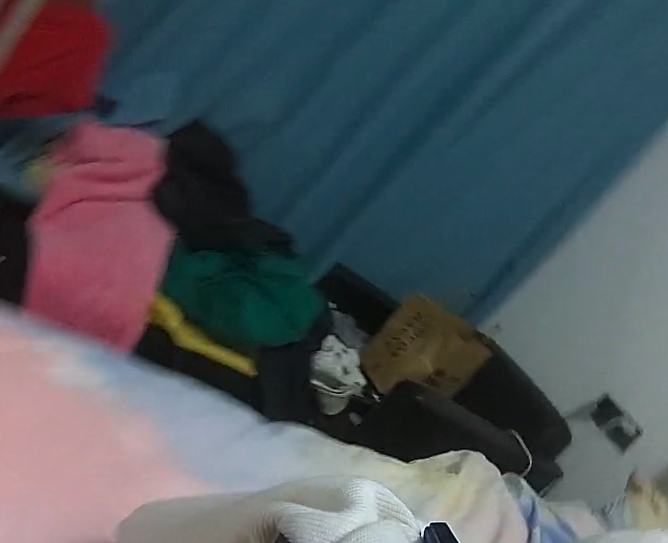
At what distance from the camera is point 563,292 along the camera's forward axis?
1910mm

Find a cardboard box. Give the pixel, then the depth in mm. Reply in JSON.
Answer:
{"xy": [428, 341], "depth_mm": 1695}

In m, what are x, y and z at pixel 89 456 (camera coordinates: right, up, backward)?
(-0.196, -0.138, -0.427)

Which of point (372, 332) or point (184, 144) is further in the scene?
point (372, 332)

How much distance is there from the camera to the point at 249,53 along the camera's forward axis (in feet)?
5.205

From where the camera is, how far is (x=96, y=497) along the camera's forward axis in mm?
392

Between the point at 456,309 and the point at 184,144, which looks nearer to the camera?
the point at 184,144

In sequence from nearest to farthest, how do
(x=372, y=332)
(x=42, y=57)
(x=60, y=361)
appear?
(x=60, y=361) < (x=42, y=57) < (x=372, y=332)

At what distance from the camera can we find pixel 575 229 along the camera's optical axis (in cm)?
200.6

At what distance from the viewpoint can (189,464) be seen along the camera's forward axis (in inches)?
19.88

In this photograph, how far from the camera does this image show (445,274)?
200.0cm

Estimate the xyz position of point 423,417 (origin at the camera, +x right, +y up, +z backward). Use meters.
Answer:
(0.195, -0.315, -1.256)

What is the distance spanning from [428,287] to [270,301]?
844mm

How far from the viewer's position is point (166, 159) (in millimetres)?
1480

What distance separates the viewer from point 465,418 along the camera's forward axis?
132.3cm

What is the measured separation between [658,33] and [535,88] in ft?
1.963

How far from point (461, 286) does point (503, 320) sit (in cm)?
19.0

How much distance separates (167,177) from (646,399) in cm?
143.3
